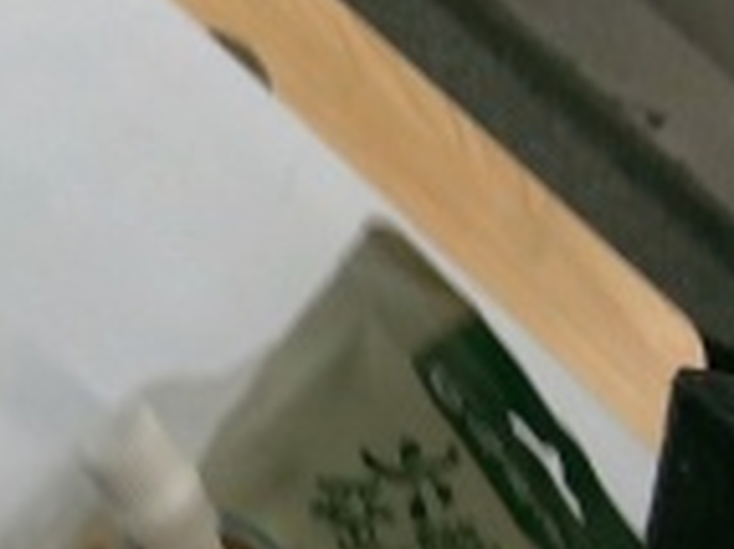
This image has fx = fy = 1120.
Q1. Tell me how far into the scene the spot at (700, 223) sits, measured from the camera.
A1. Estimated at 61.0in.

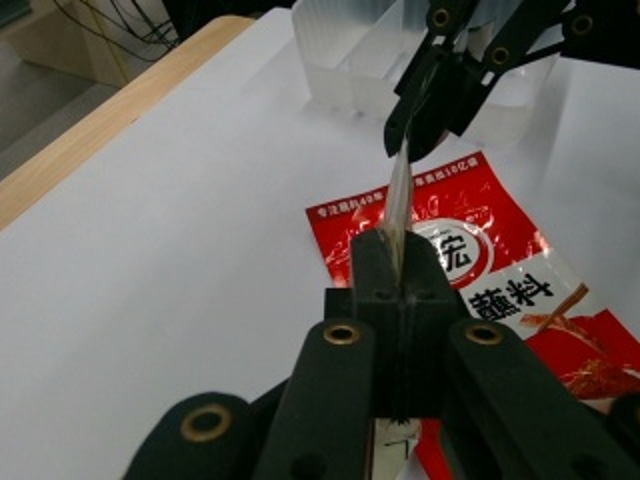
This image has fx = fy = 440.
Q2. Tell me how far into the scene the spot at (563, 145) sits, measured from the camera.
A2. Estimated at 14.8in.

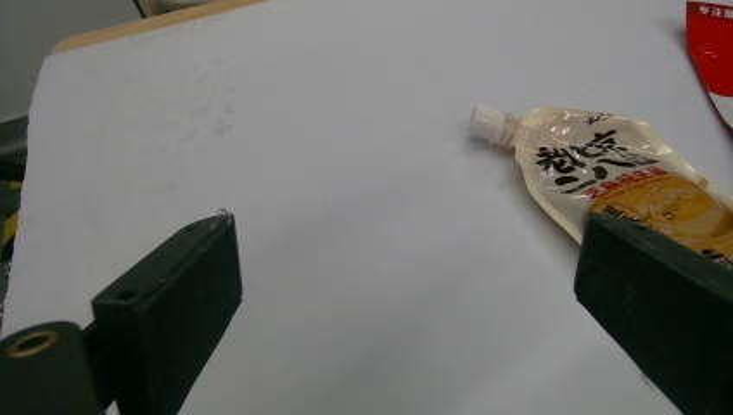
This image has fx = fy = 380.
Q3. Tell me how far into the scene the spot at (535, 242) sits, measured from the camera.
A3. Estimated at 7.1in.

